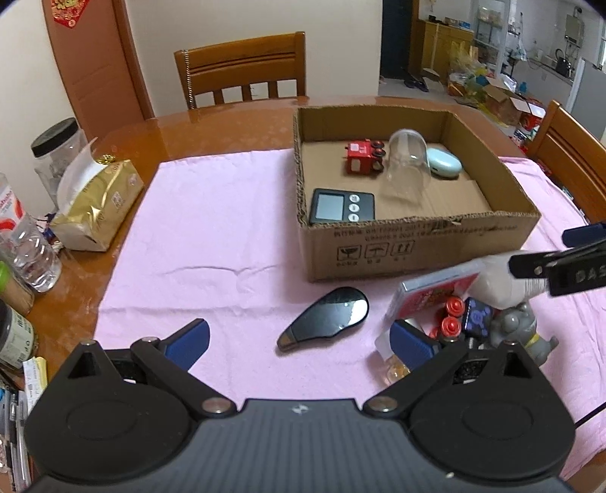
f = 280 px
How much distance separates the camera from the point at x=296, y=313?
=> roughly 24.8 cm
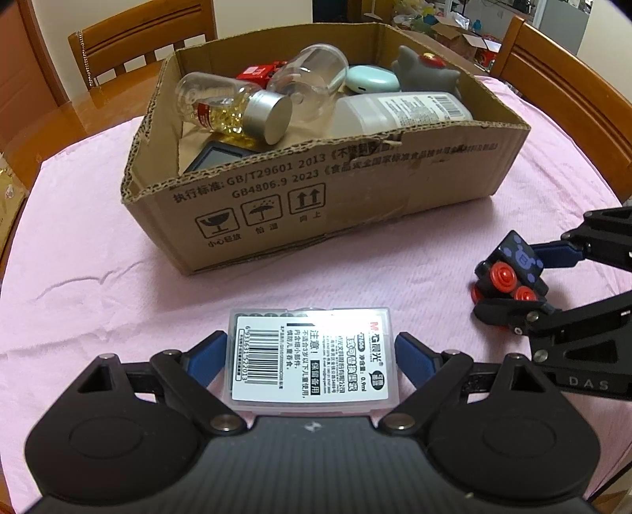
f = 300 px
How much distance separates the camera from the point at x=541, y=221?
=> roughly 20.2 cm
